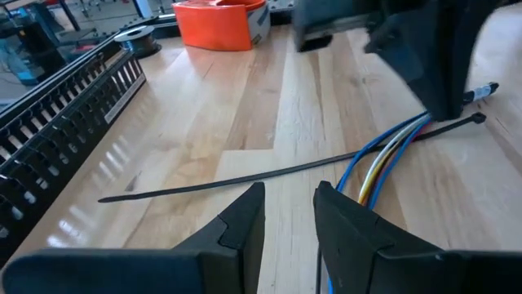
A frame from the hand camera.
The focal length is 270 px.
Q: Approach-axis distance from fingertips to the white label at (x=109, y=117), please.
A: 192 millimetres.
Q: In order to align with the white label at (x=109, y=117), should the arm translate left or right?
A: Left.
